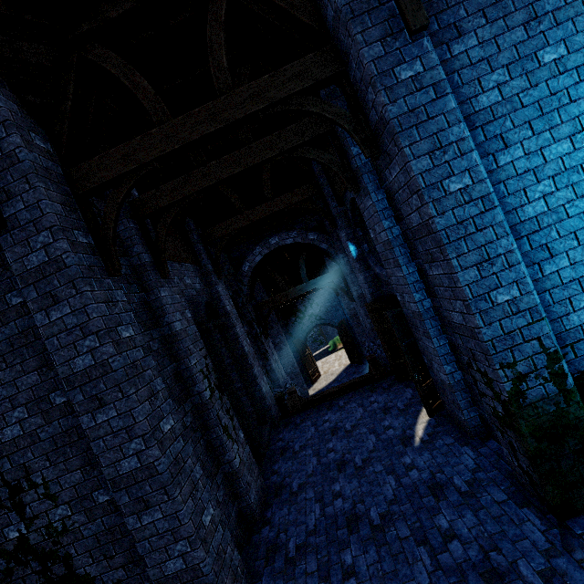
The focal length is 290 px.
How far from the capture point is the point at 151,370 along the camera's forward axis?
14.7 ft

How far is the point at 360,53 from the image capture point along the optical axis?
3.58 metres

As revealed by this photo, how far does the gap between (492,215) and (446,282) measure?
0.95 metres

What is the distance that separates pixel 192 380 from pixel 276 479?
3343mm

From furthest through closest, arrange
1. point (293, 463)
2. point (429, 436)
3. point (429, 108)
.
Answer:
point (293, 463) → point (429, 436) → point (429, 108)

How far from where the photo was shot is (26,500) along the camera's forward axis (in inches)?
168

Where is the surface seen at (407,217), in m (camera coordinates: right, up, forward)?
(1.68, 1.08, 4.25)

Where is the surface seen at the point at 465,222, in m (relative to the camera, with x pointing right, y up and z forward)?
(2.13, 0.86, 3.58)

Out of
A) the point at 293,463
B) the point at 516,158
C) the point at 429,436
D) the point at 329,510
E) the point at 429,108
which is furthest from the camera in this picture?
the point at 293,463

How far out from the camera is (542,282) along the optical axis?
3.85m

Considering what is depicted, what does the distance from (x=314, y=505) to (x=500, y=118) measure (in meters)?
7.03

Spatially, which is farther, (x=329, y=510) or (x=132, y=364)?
(x=329, y=510)

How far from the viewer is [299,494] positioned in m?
6.12

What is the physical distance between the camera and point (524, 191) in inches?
150

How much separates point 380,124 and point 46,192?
4533 millimetres

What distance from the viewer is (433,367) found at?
6.02 metres

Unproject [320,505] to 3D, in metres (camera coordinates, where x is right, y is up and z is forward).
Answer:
(0.55, -4.08, 5.59)

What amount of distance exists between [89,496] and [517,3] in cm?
886

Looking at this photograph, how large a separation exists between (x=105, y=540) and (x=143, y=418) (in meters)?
2.10

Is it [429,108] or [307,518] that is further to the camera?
[307,518]

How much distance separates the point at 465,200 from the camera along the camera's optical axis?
357cm

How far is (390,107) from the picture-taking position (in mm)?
3572

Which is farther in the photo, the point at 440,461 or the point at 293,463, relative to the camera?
the point at 293,463
